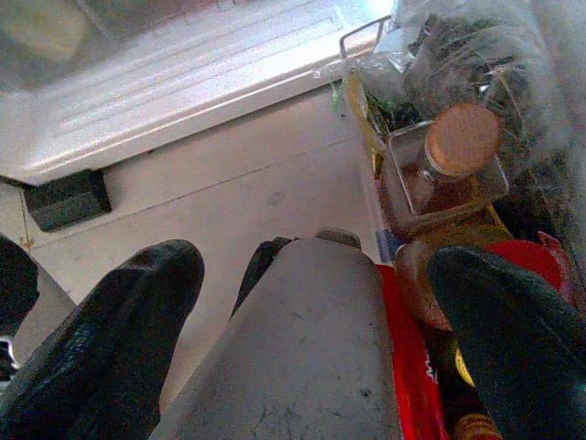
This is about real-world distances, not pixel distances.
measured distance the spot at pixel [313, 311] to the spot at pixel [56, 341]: 8.7 centimetres.
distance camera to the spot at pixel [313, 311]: 13.4 centimetres.
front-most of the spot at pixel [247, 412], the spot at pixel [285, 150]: The spot at pixel [247, 412].
